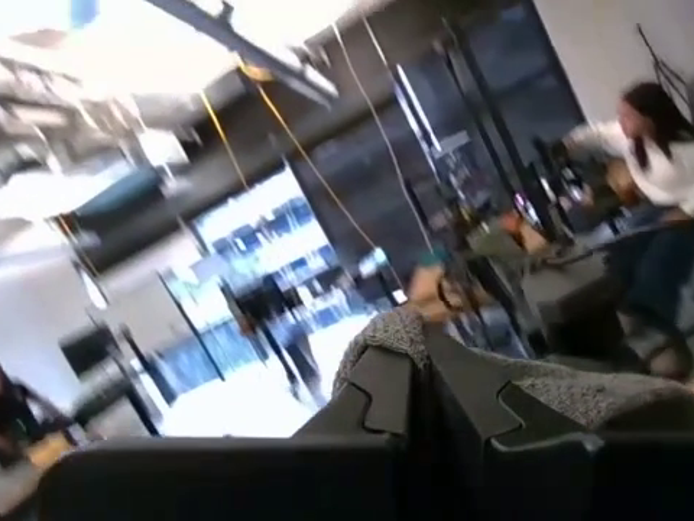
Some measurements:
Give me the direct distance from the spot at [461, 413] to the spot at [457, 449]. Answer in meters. 0.007 m
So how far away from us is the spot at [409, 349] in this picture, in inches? 3.4 in
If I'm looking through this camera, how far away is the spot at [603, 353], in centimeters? 33.7 cm
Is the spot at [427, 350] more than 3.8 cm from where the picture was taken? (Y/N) Y
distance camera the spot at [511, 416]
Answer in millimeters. 62 mm
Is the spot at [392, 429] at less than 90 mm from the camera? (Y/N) Y
